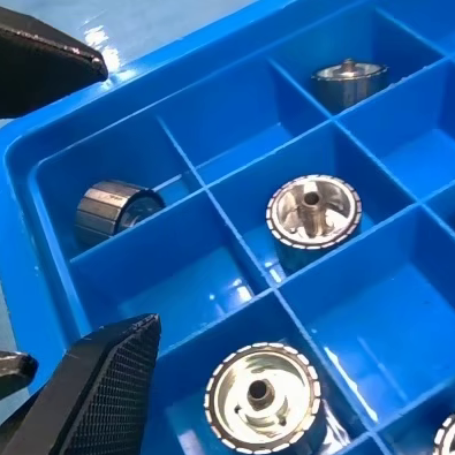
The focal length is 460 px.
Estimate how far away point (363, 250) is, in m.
0.162
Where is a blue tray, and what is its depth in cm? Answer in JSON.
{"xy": [227, 141], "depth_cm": 22.3}
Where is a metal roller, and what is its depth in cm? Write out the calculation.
Location: (263, 403)
Endpoints: (224, 360), (315, 450)
Size in the image = √((315 − 224)² + (450 − 360)²) = 128 px
Real size ≈ 4.1 cm
Depth = focal length × real size / size in the image = 460 × 4.1 / 128 = 14.7 cm
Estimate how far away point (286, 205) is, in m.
0.182
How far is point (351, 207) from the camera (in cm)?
17.6
